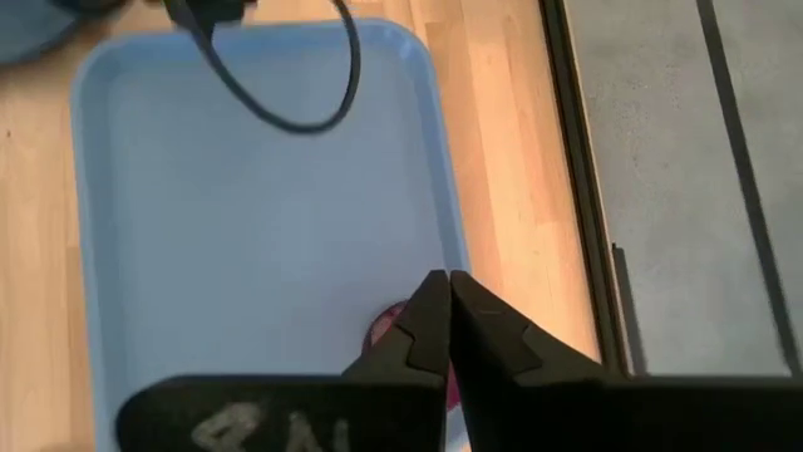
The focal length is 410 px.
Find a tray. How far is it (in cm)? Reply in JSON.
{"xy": [264, 232], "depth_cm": 40.0}
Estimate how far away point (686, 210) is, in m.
1.45
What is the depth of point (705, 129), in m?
1.51
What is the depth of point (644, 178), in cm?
144.1
